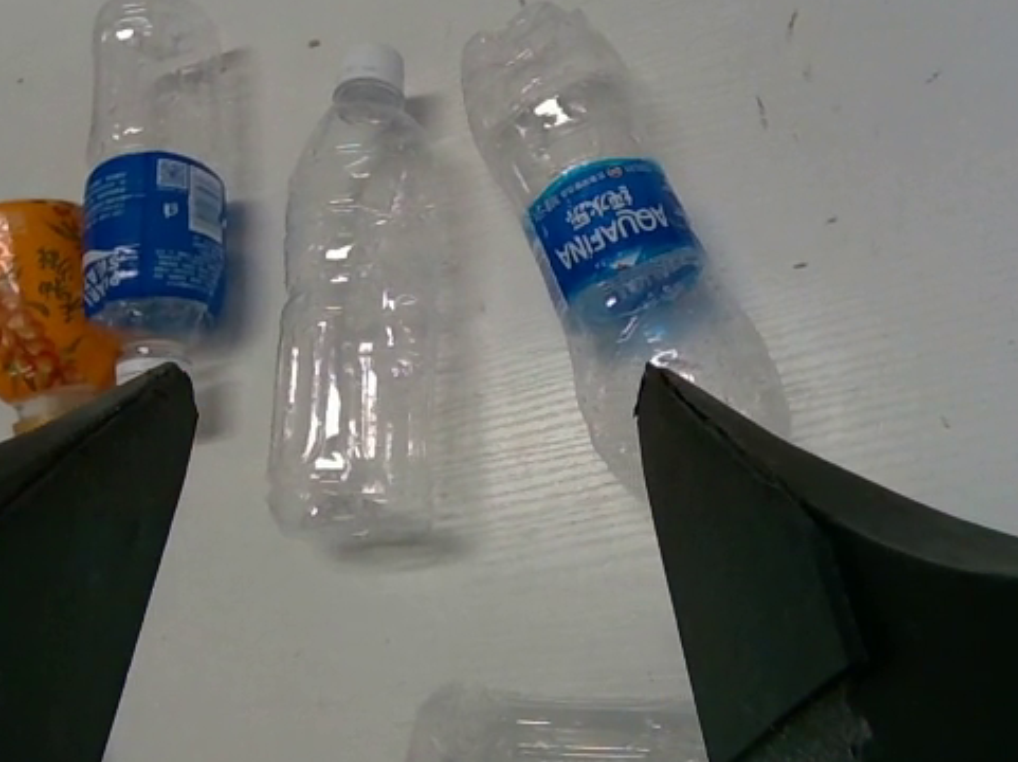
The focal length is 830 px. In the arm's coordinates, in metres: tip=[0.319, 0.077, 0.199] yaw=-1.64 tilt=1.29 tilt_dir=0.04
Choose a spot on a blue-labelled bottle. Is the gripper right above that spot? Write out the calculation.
Blue-labelled bottle: at (155, 274)
Spot straight below the gripper: (608, 514)
Gap right in the picture ≈ -0.175 m
Gap up in the picture ≈ 0.099 m
Picture right, in the arm's axes = (cos(yaw), sin(yaw)) = (cos(-1.64), sin(-1.64)) = (-0.069, -0.998)
Picture up, in the arm's axes = (-sin(yaw), cos(yaw)) = (0.998, -0.069)
Move = gap right × picture right + gap up × picture up = -0.175 × (-0.069, -0.998) + 0.099 × (0.998, -0.069) = (0.111, 0.168) m
Target = tip + move = (0.319, 0.077) + (0.111, 0.168) = (0.430, 0.245) m
Length of the move = √(0.111² + 0.168²) = 0.201 m
Lined up (within 0.02 m)? 0.201 ≥ 0.02, so no
